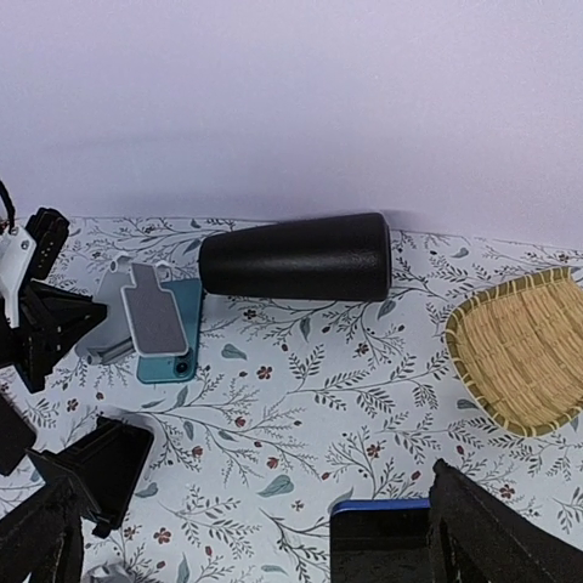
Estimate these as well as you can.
Prompt: sideways and vertical correction to aim the gripper at the blue-edged phone at pixel (x=375, y=535)? Answer in a sentence.
Response: Lining the jaws up with the blue-edged phone at pixel (x=375, y=535) requires a translation of 7.1 centimetres to the right and 12.6 centimetres down.

Prompt: Euclidean distance, fingertips → the woven basket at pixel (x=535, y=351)? Tell me briefly.
Response: Distance from the fingertips to the woven basket: 41.3 centimetres.

Prompt: Give the distance from the end effector fingertips to the teal phone at pixel (x=154, y=369). Answer in a sentence.
Response: The distance from the fingertips to the teal phone at pixel (x=154, y=369) is 38.4 centimetres.

